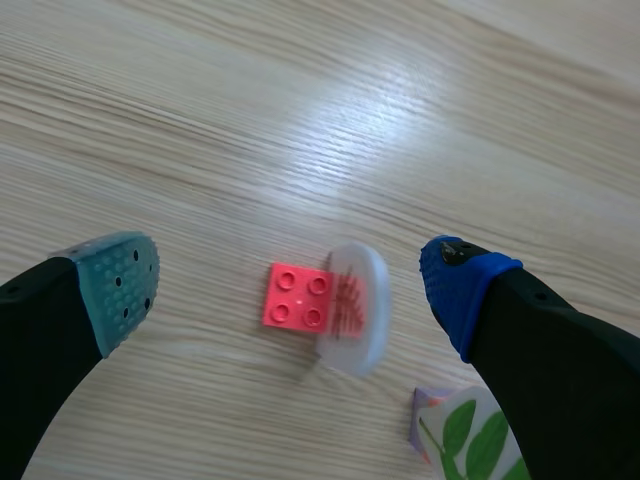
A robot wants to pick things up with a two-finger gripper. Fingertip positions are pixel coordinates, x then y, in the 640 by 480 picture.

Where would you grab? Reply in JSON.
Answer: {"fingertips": [[343, 386], [370, 234]]}

